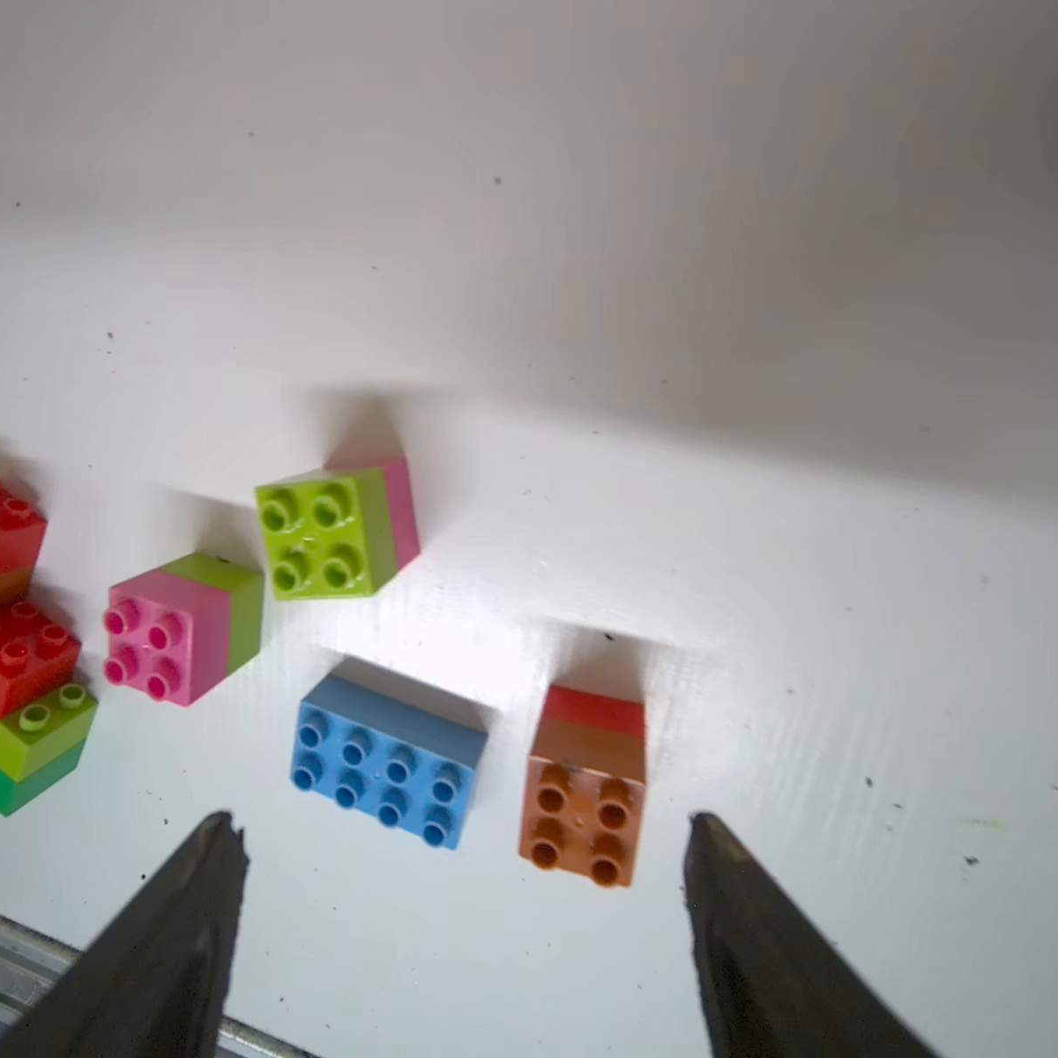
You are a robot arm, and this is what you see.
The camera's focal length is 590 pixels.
If the wrist rolled 180 degrees so the camera is upside down, would the lime brick at column 21, row 740 show up to the right or left of the long blue brick at column 368, row 740?
right
Hooking the lime brick at column 21, row 740 and towing it rightward across the picture would take it which way, away from the centre or toward the centre?
toward the centre
After mirroring the image top-to-bottom, is the pink brick at column 168, row 614 on the right or left side?
left
